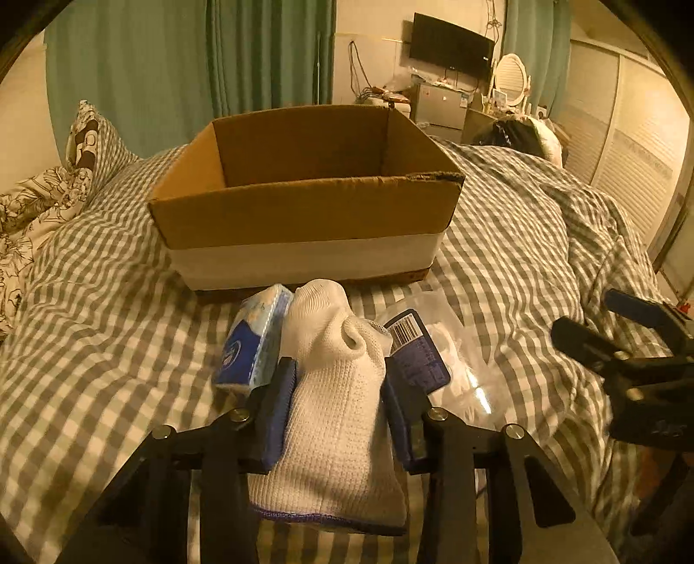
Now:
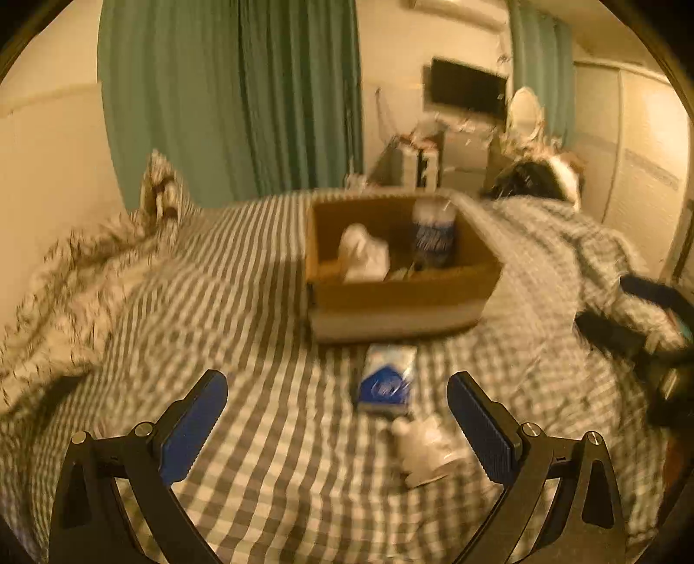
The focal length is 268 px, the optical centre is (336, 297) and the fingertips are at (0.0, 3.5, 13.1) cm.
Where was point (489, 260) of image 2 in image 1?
[440, 168]
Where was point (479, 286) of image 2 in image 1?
[422, 209]
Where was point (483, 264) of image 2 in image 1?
[428, 173]
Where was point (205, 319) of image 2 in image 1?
[88, 271]
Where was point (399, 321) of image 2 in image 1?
[295, 261]
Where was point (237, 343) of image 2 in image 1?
[106, 297]
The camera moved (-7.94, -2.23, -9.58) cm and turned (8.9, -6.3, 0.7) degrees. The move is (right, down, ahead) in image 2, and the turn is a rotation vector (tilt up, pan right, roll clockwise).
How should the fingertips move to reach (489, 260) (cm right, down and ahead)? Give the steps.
Match in image 1: (440, 168)
Lens distortion: too large to triangulate
Estimated depth ≈ 27.5 cm
Right of the camera ≈ 18.0 cm
Down from the camera ≈ -4.3 cm
Offset = (right, down, depth) - fingertips = (18.0, -4.3, 27.5) - (0.0, 3.5, 13.1) = (18.0, -7.8, 14.4) cm
Would the fingertips close on that exact spot? no
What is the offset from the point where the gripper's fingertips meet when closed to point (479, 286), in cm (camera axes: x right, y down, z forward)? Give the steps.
Match in image 1: (422, 209)
Lens distortion: too large to triangulate
Estimated depth ≈ 26.2 cm
Right of the camera ≈ 15.5 cm
Down from the camera ≈ -1.2 cm
Offset = (right, down, depth) - fingertips = (15.5, -1.2, 26.2) - (0.0, 3.5, 13.1) = (15.5, -4.7, 13.1) cm
Would the fingertips close on that exact spot? no
